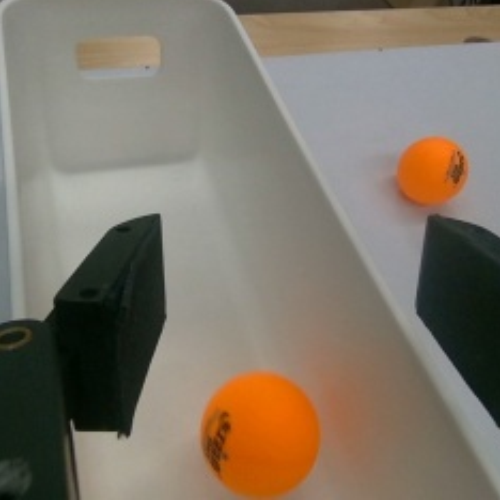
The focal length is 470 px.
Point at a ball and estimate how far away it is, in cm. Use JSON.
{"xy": [432, 167], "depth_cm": 26.3}
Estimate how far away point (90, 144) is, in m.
0.252
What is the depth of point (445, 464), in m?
0.098
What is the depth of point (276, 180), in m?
0.184
